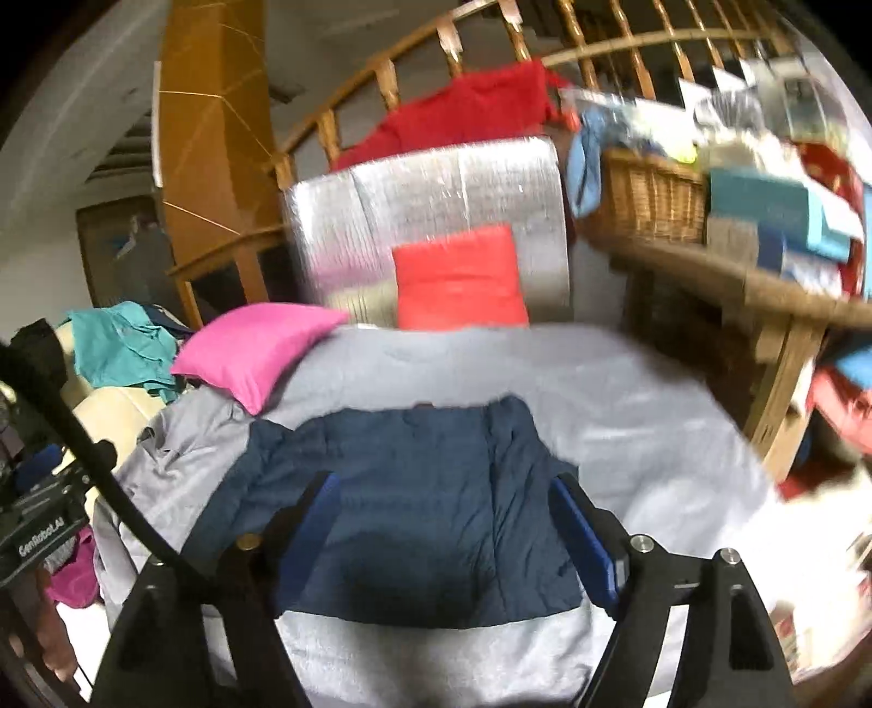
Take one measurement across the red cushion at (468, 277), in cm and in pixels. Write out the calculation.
Real size ~ 37.7 cm
Edges: (397, 282), (518, 274)
Apparent size = sqrt((518 - 397)**2 + (282 - 274)**2) = 121 px
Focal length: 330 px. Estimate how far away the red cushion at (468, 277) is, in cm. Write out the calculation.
Distance from the camera = focal length * real size / apparent size = 330 * 37.7 / 121 = 102.8 cm
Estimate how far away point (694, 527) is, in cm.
26.9
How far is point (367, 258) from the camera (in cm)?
109.3
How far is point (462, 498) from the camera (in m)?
0.333
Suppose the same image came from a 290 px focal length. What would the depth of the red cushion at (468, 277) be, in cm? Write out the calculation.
Distance from the camera = focal length * real size / apparent size = 290 * 37.7 / 121 = 90.4 cm
